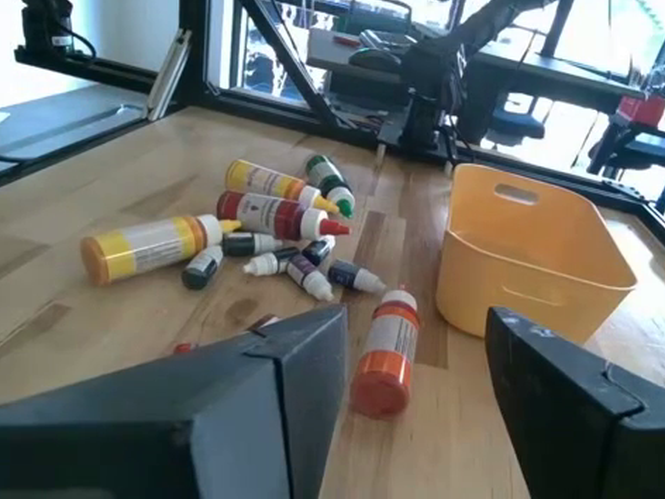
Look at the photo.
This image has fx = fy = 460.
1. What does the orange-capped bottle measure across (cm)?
Roughly 3.1 centimeters
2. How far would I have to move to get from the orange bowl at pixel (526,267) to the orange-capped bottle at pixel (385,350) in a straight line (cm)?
Roughly 10.9 centimeters
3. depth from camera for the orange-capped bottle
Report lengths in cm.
Roughly 27.4 centimeters
